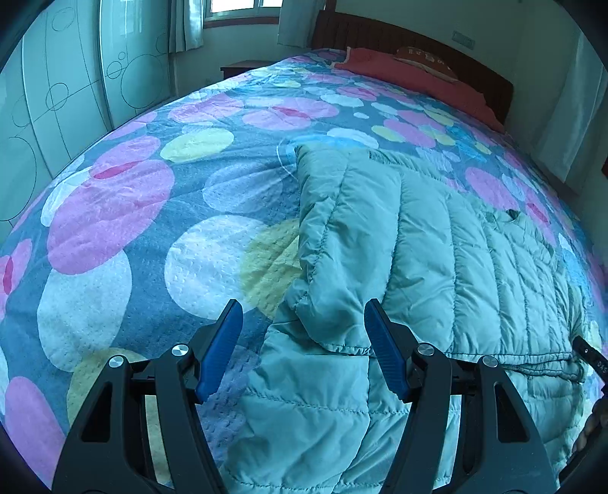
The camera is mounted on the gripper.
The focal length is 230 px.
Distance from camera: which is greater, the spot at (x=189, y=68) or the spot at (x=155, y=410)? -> It would be the spot at (x=189, y=68).
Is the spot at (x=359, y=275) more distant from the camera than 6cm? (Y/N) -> Y
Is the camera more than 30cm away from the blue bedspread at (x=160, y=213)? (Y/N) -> N
